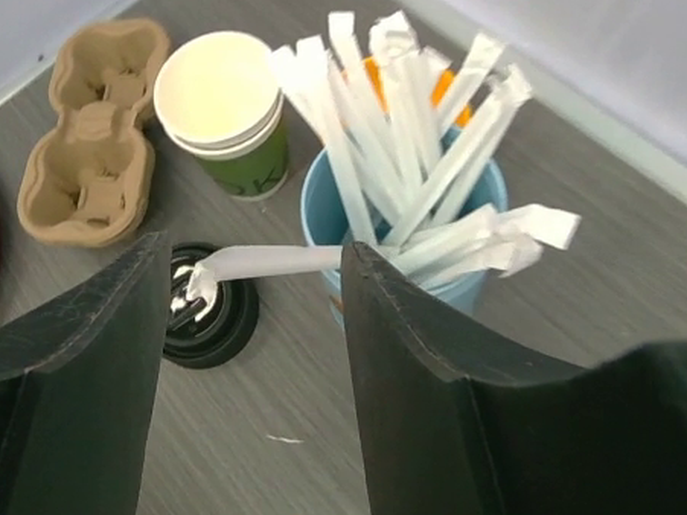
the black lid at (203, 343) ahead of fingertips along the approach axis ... 9.9 centimetres
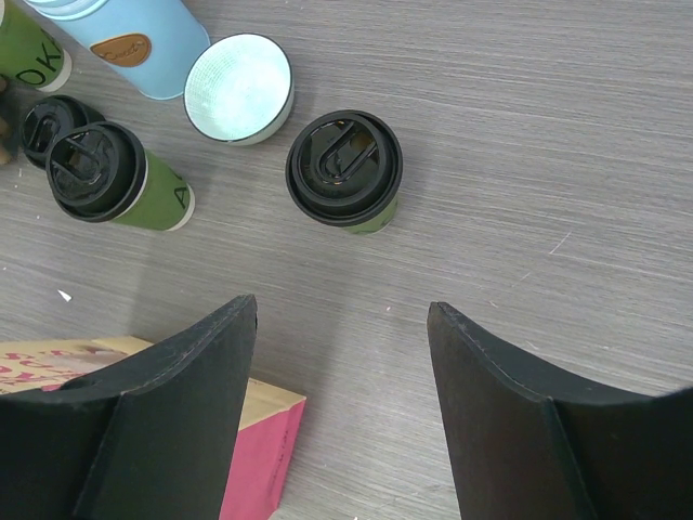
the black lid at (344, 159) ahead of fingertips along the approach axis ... 16.9 centimetres
